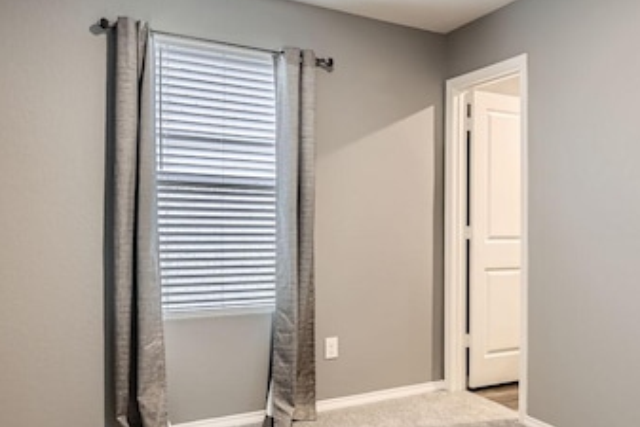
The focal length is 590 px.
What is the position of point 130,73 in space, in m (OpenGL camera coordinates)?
(-0.88, 0.66, -2.86)

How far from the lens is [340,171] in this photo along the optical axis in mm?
3505

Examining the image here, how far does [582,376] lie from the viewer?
2.80 metres

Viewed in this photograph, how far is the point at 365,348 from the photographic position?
3586 millimetres

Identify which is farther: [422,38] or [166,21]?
[422,38]

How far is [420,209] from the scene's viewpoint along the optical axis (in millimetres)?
3751

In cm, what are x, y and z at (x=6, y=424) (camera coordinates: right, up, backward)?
(-137, -93, -277)

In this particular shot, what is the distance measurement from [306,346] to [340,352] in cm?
30

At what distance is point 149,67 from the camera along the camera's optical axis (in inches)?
115

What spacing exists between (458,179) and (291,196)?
1.21 metres

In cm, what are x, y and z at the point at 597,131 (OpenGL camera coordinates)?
(135, 40, -274)

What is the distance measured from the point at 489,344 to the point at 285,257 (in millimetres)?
1630

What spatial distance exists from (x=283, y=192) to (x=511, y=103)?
1824 millimetres

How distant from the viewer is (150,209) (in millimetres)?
2902

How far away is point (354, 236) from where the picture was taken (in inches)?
140

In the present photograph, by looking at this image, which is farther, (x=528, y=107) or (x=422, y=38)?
(x=422, y=38)

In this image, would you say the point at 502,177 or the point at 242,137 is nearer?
the point at 242,137

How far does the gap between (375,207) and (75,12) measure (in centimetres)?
188

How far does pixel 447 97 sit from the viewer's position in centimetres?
380

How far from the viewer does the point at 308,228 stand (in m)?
3.26

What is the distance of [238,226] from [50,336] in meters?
1.02
